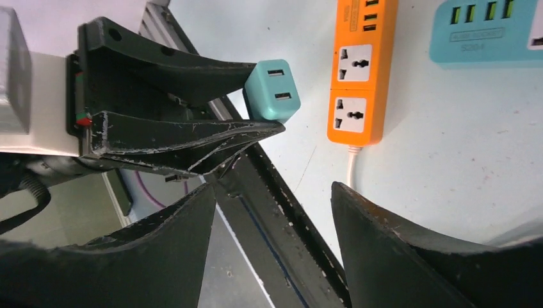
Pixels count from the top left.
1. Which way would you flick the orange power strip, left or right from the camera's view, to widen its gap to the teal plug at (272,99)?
right
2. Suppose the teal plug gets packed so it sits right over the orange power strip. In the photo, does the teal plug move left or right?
right
